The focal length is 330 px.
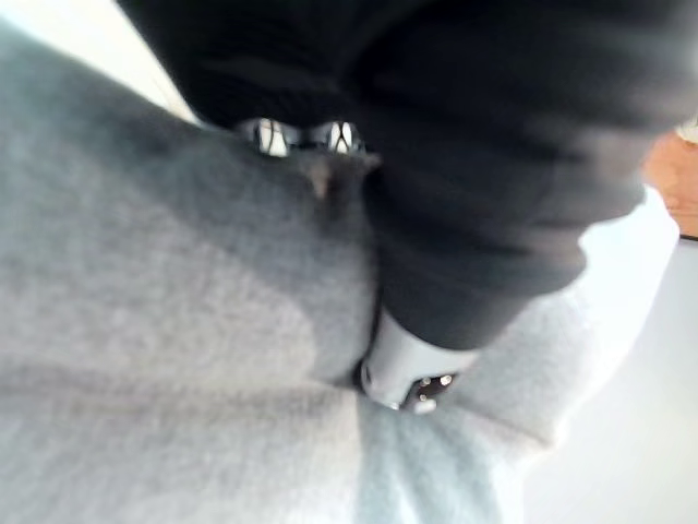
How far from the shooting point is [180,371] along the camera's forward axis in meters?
0.074

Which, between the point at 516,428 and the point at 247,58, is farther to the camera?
the point at 516,428

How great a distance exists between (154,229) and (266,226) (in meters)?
0.023

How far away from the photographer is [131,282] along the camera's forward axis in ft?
0.220

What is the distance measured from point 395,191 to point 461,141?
0.052 feet

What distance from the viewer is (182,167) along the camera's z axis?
0.231 ft

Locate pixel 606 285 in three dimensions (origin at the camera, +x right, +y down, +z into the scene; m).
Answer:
(0.067, 0.003, 0.088)

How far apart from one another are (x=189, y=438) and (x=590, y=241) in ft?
0.355

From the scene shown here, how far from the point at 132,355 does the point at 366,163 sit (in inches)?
2.79

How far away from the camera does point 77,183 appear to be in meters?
0.062

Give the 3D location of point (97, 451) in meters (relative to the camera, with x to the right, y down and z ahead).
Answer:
(-0.052, 0.036, 0.065)

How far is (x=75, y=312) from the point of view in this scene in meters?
0.063

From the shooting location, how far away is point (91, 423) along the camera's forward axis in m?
0.067

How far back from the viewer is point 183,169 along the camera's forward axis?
0.231ft

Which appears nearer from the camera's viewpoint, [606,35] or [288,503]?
[606,35]

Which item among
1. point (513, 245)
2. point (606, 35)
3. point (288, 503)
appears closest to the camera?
point (606, 35)

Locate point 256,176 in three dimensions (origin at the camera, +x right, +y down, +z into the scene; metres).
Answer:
(-0.024, -0.023, 0.077)

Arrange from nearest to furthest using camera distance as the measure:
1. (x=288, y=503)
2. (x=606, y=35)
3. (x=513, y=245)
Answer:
(x=606, y=35), (x=513, y=245), (x=288, y=503)

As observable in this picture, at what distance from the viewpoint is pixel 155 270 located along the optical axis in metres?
0.069

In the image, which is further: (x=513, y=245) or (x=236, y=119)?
(x=236, y=119)

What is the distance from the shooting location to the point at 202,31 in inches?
2.41

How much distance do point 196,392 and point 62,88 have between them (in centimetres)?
6.6

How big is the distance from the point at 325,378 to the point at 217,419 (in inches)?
1.10
